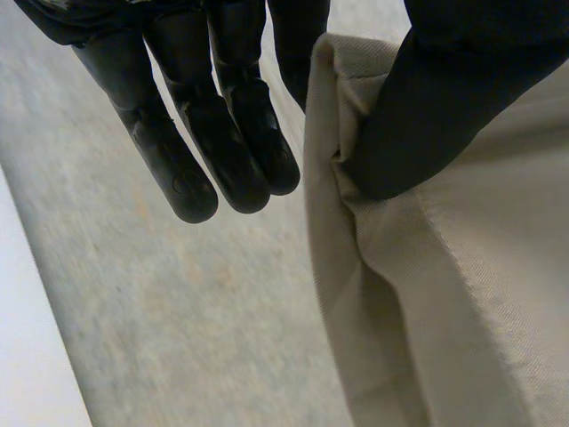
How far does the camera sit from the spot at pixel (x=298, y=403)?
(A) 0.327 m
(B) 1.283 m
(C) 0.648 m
C
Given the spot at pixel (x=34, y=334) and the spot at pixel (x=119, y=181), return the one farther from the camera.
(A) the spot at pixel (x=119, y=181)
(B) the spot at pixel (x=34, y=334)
A
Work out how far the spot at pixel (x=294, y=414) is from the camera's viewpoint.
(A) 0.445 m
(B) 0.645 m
B
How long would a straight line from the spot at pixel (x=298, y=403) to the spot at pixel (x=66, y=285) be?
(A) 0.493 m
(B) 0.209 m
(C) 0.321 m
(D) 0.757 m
A
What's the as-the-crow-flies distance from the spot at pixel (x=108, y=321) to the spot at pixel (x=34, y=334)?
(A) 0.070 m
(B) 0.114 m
B
